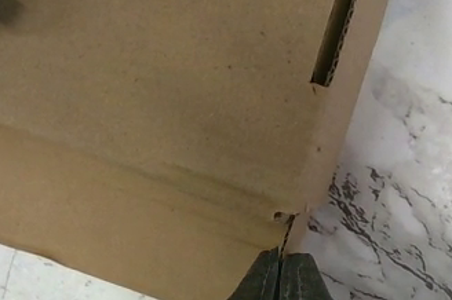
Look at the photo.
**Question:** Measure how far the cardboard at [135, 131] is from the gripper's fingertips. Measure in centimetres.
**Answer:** Approx. 5.2 cm

